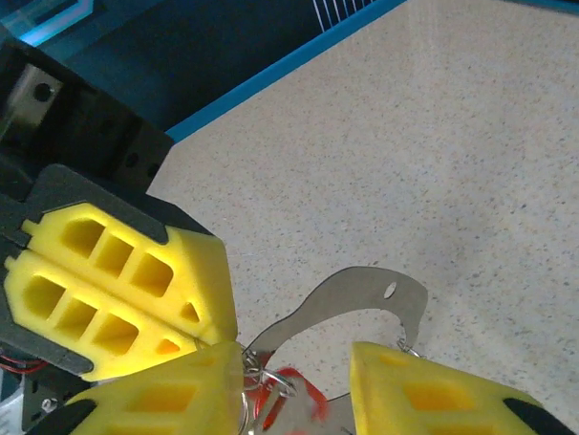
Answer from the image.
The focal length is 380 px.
How far is the curved silver plate @ (365,289) from me, looking through this camera? Report lengths in centimetres.
=> 14.3 centimeters.
Depth order question: does the spot at (20,90) come after the spot at (308,214) going away from the camera?
=> Nope.
Along the viewing direction, how far away is the spot at (375,327)? Report lengths in centimetres.
=> 31.4 centimeters.
Range to the spot at (118,213)? Report lengths in centimetres.
=> 10.5 centimeters.
